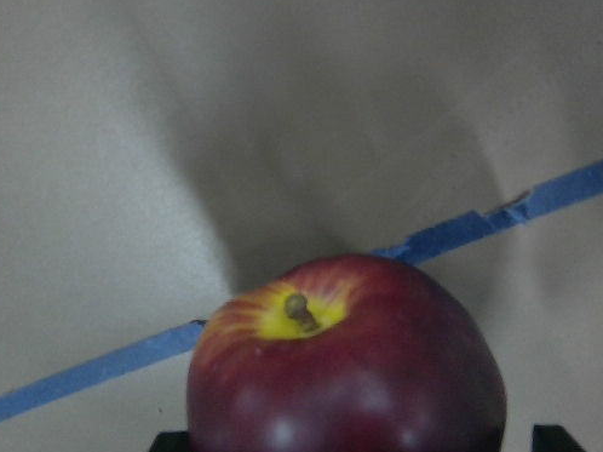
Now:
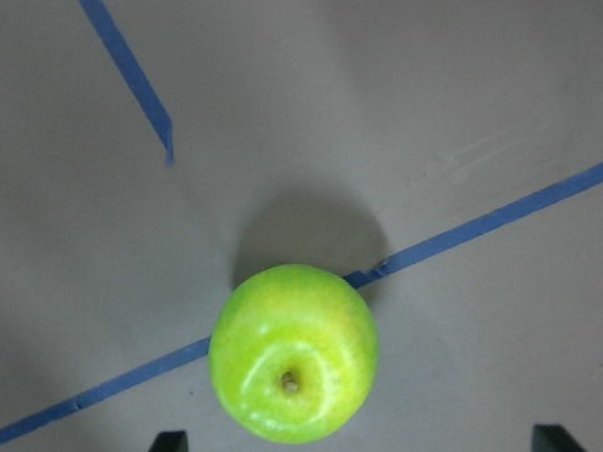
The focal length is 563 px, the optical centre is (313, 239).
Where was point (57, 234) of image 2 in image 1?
out of view
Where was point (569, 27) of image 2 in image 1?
out of view
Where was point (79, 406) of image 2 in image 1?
out of view
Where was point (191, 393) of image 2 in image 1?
[161, 410]
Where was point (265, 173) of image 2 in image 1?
[300, 3]
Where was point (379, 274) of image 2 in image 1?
[511, 218]
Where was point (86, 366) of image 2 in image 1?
out of view
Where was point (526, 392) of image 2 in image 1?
out of view
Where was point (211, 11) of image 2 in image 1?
out of view
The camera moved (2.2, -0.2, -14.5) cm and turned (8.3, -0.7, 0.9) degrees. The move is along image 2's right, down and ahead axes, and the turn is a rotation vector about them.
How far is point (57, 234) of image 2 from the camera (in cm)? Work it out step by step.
Match in image 1: out of view, so can't triangulate
Depth ≈ 29.7 cm
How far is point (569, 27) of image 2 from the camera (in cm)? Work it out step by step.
Match in image 1: out of view, so can't triangulate
Depth ≈ 25.2 cm
